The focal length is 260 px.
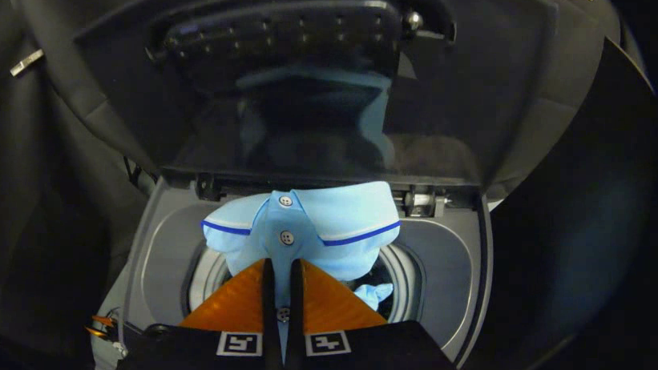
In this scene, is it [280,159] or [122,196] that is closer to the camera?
[280,159]

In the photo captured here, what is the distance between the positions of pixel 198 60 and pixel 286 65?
6.3 cm

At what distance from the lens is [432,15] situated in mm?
109

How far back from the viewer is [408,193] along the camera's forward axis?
0.25 metres

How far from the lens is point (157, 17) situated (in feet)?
0.36

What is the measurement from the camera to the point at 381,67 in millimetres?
145

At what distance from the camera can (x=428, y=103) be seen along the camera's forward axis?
0.17 meters

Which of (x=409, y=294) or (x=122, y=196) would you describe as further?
(x=122, y=196)

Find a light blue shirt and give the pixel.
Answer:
[318,227]

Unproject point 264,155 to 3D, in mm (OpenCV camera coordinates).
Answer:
(-58, -30, 231)

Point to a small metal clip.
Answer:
(26, 62)

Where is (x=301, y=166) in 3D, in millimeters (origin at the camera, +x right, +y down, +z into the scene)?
(-25, -19, 239)

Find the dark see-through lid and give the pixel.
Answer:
[471, 93]

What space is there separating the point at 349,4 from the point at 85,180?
90.5 centimetres

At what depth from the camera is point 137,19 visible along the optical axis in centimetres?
10.7

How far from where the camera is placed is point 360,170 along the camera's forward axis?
9.26 inches

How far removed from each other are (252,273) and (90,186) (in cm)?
86.0

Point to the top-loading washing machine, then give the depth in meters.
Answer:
(166, 255), 0.256 meters

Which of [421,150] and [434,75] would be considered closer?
[434,75]

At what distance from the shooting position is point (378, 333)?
7.2 centimetres

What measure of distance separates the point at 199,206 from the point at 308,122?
0.18 metres
